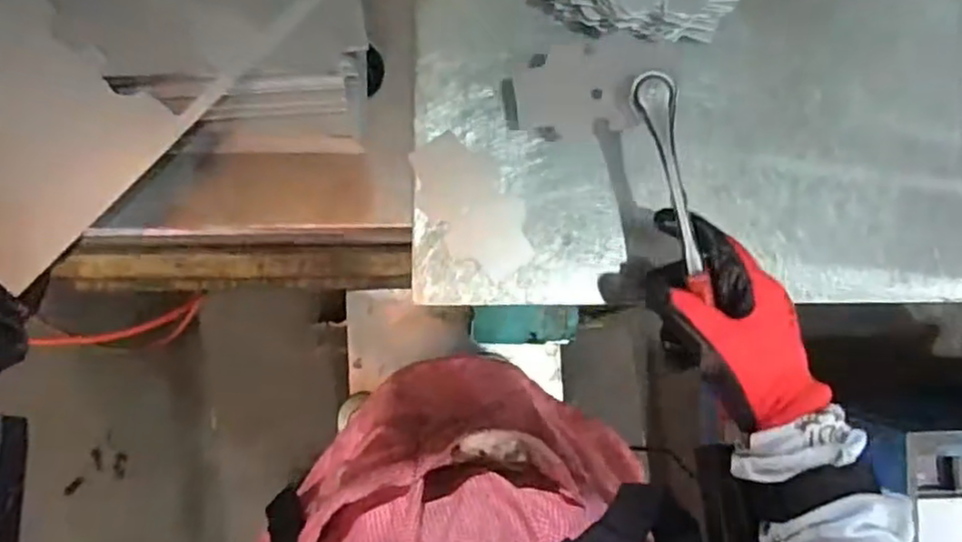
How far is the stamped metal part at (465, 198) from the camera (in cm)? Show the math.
Edge pixels: (414, 150), (533, 259)
True size ≈ 11.2 cm
Apparent size = sqrt((533 - 414)^2 + (259 - 150)^2) = 161 px
Focal length ≈ 700 px
Depth = focal length * true size / apparent size = 700 * 11.2 / 161 = 48.7 cm
